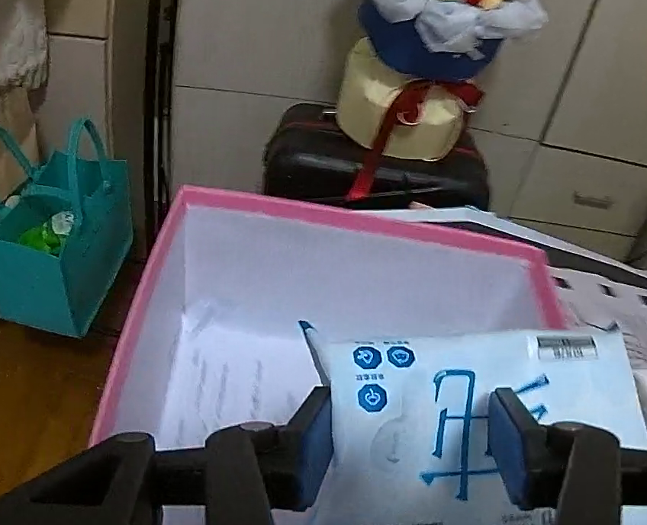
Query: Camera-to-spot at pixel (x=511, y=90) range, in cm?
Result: Roughly 98.7 centimetres
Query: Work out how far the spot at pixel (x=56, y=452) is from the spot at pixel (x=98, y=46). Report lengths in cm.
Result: Roughly 79.7 centimetres
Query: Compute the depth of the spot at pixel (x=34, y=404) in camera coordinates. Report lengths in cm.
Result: Roughly 103.8 centimetres
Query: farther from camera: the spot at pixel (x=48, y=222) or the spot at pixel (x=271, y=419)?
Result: The spot at pixel (x=48, y=222)
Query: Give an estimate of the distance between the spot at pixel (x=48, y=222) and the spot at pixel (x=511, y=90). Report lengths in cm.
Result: Roughly 89.4 centimetres
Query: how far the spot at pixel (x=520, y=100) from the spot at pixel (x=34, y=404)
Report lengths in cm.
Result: Roughly 113.6 centimetres
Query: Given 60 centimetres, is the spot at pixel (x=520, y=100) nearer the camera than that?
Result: No
